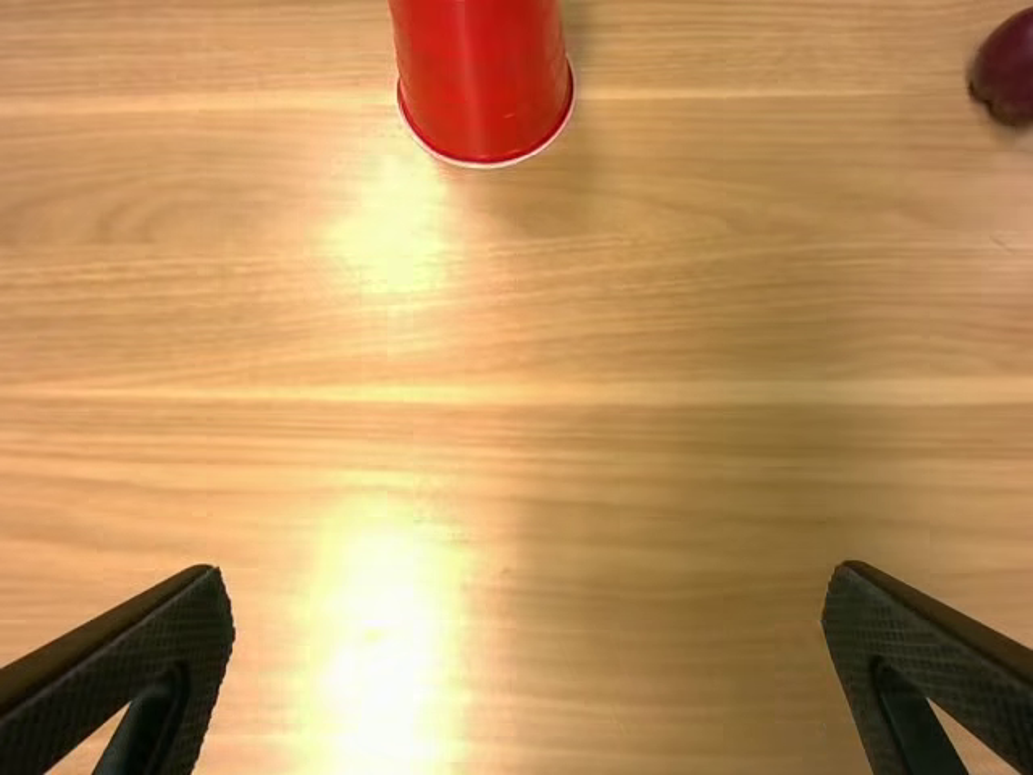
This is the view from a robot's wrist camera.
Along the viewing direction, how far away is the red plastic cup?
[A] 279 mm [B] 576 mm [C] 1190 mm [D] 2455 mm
A
